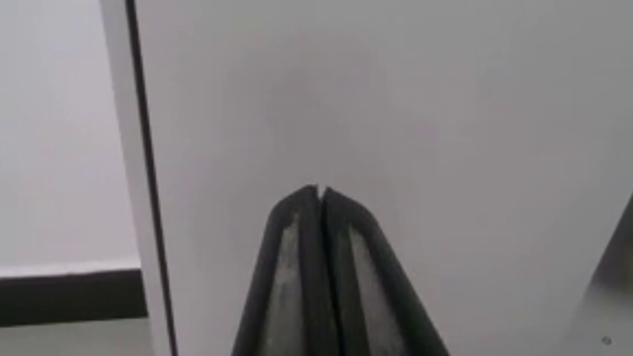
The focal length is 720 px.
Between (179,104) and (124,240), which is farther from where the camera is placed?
(124,240)

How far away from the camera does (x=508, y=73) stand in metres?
0.271

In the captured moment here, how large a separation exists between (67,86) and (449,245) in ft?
1.050

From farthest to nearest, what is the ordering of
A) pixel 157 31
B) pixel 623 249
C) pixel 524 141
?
pixel 623 249 > pixel 524 141 > pixel 157 31

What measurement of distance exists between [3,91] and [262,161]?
319mm

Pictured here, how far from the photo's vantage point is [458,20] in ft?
0.828

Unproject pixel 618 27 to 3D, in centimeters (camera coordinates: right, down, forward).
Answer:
(10.6, -5.3, 26.9)

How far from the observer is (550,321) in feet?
1.245

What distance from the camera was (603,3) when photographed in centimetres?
26.1

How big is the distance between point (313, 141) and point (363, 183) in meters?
0.031

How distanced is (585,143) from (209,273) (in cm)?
16.3

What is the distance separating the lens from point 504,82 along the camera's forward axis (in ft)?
0.898

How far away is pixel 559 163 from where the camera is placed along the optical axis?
1.006ft

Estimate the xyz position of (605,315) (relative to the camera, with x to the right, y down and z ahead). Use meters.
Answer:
(0.219, 0.105, 0.556)

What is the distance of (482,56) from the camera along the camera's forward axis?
264 millimetres

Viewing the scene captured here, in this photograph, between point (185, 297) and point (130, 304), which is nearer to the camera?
point (185, 297)

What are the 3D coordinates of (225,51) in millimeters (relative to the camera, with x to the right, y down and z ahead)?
(-30, -41, 240)

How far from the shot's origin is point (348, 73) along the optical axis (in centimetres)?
25.6

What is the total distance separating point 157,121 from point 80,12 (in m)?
0.271

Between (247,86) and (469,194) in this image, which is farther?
(469,194)

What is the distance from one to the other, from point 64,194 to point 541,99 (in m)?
0.414

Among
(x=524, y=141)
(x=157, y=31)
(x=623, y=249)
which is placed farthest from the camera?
(x=623, y=249)

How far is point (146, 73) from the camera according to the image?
0.779 ft
